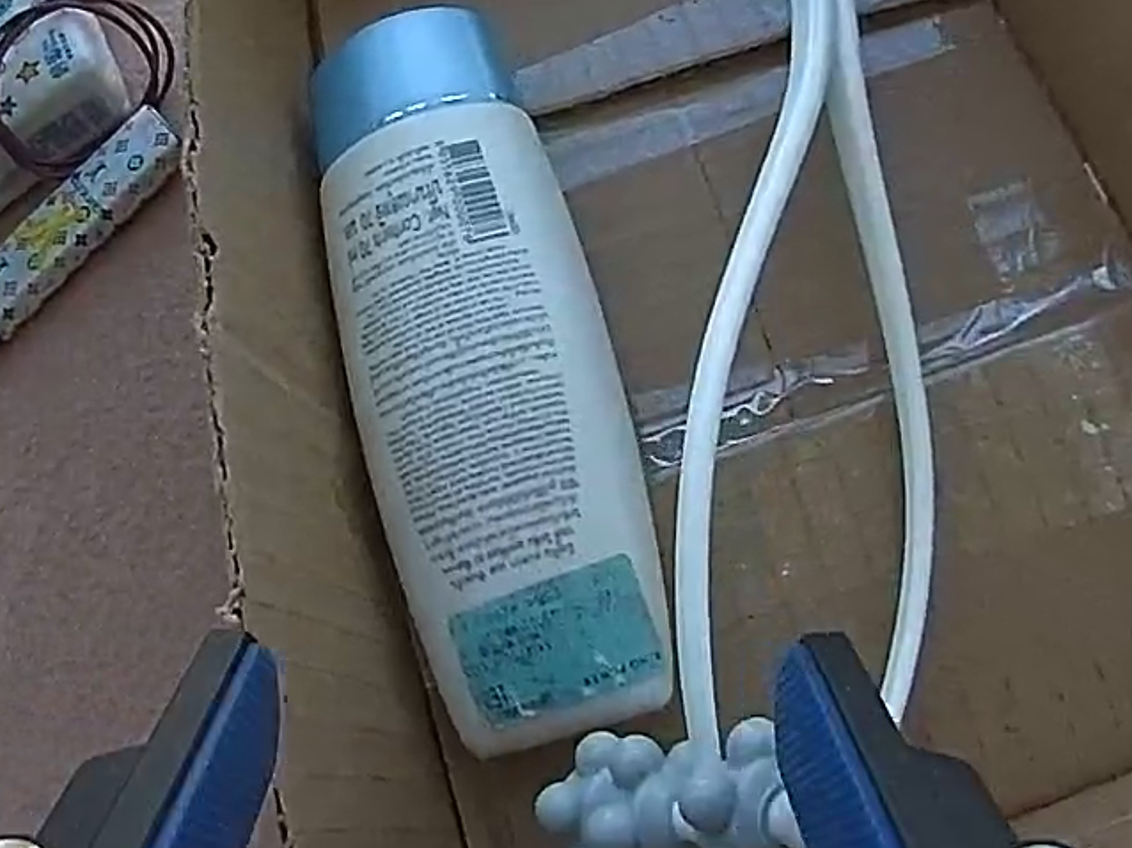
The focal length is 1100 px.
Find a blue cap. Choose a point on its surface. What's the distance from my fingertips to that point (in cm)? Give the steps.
Where the fingertips would meet: at (531, 674), depth ≈ 12.9 cm
Blue cap: at (423, 57), depth ≈ 21.1 cm
Forward = object depth - fingertip depth = 21.1 - 12.9 = 8.2 cm
Right of the fingertips ≈ -2.1 cm
Down from the fingertips ≈ -9.9 cm
Straight-line distance = sqrt(forward^2 + right^2 + down^2) = sqrt(8.2^2 + (-2.1)^2 + (-9.9)^2) = 13.0 cm
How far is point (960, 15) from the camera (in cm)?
22.1
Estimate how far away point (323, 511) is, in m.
0.176
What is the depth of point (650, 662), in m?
0.166
